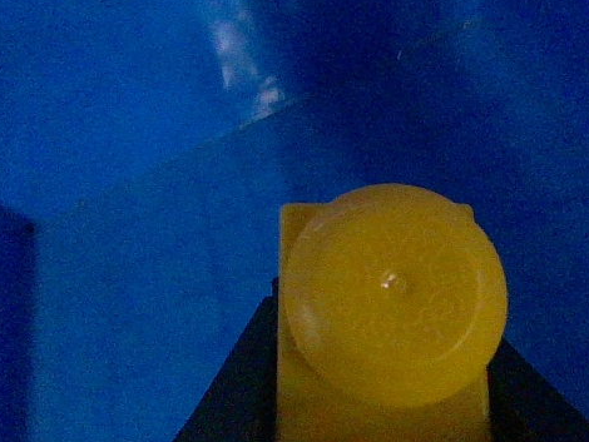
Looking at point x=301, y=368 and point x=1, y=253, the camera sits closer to point x=301, y=368.
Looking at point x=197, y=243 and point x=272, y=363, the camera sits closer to point x=272, y=363.
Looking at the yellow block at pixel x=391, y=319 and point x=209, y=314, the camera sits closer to the yellow block at pixel x=391, y=319.
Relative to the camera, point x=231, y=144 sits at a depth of 11 inches.
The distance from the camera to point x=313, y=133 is 11 inches.
